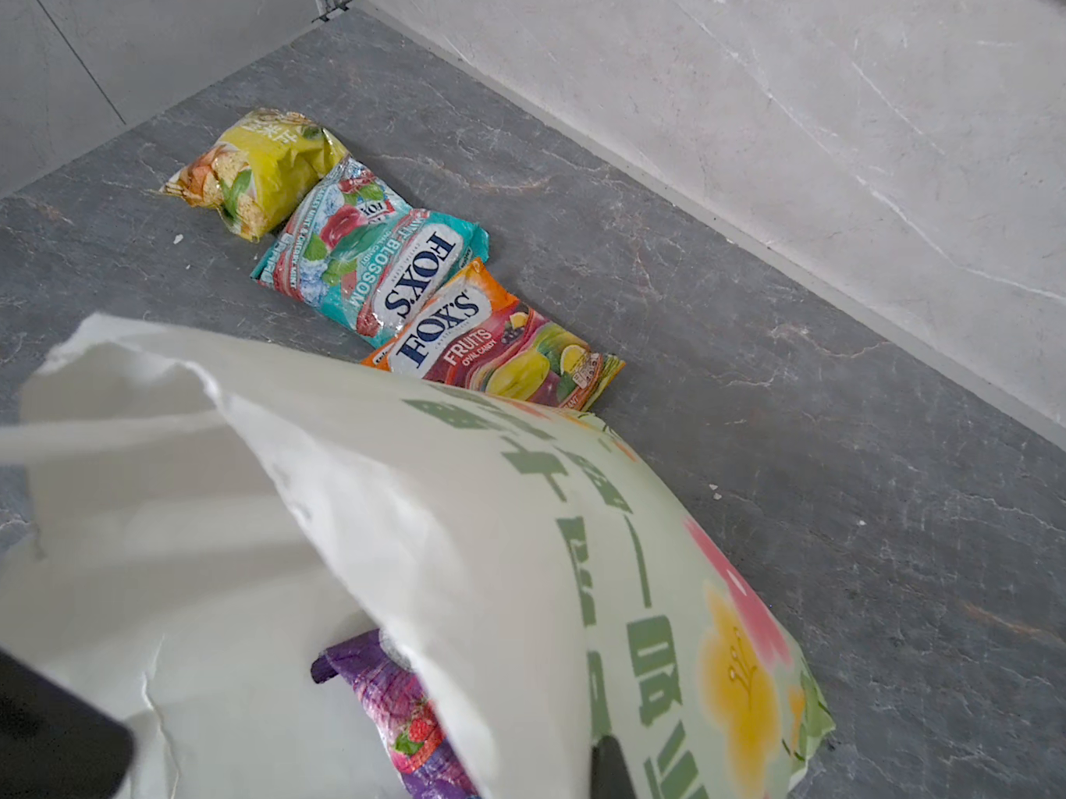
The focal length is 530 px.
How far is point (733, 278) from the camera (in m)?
0.462
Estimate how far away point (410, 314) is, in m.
0.403
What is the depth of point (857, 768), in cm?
31.5
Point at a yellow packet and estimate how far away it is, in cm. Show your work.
Position in the image: (272, 154)
Opposite edges: (217, 209), (307, 118)
Size in the image = √((307 - 217)² + (209 - 118)²) = 128 px
Real size ≈ 10.2 cm
Distance = focal length · real size / size in the image = 530 · 10.2 / 128 = 42.2 cm
